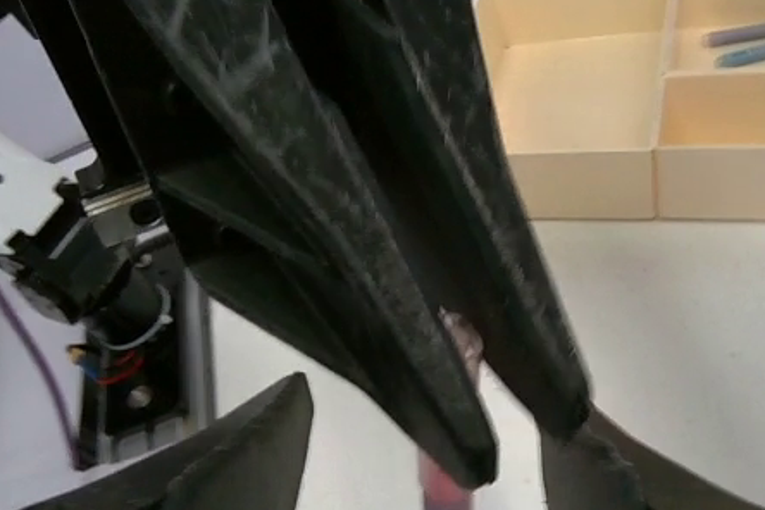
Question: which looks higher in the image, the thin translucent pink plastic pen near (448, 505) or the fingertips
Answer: the fingertips

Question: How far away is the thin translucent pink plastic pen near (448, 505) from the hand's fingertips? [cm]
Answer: 2.6

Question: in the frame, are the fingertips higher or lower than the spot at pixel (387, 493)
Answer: higher

